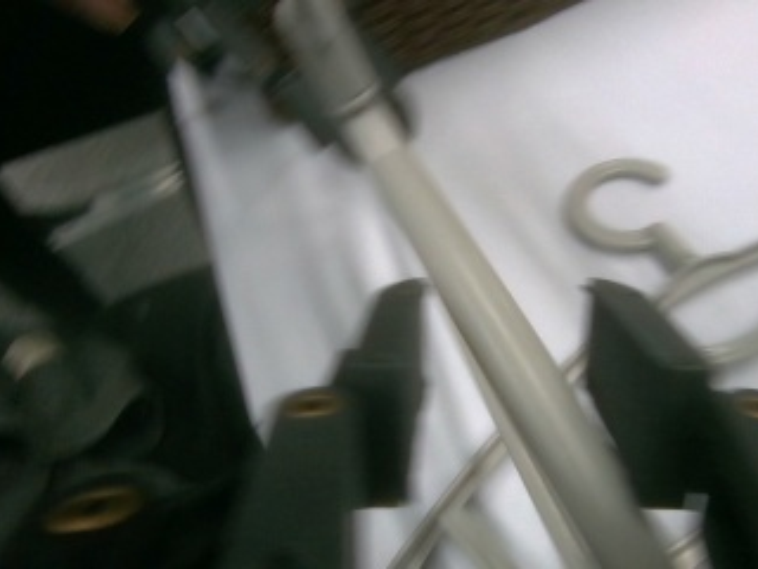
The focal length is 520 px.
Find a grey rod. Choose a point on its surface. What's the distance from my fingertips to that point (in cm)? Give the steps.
Where the fingertips would meet: pixel (499, 324), depth ≈ 11.2 cm
Grey rod: pixel (572, 456), depth ≈ 8.7 cm
Ahead = object depth - fingertip depth = 8.7 - 11.2 = -2.5 cm
Right of the fingertips ≈ 1.0 cm
Down from the fingertips ≈ 2.1 cm
Distance = √(ahead² + right² + down²) = √((-2.5)² + 1.0² + 2.1²) = 3.4 cm
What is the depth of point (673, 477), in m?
0.075
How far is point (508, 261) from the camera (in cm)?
27.6
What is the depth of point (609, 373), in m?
0.090
